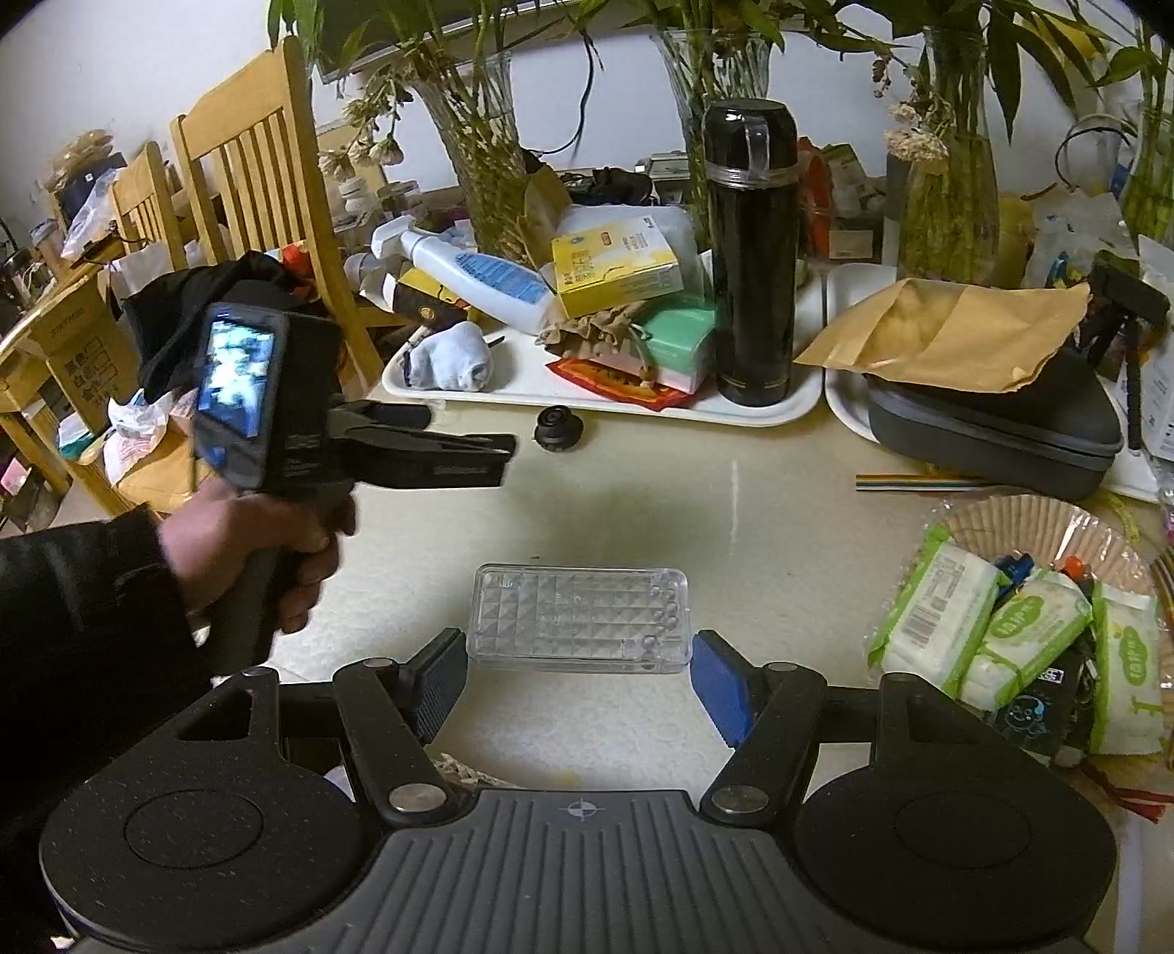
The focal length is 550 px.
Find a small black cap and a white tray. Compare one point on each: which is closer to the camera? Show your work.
Small black cap: pixel (556, 432), depth ≈ 43.7 cm
White tray: pixel (850, 282), depth ≈ 51.4 cm
Depths: 43.7 < 51.4
Answer: small black cap
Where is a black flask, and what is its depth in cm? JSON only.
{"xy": [752, 140], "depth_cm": 25.8}
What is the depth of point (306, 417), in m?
0.20
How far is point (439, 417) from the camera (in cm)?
50.5
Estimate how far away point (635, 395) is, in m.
0.45
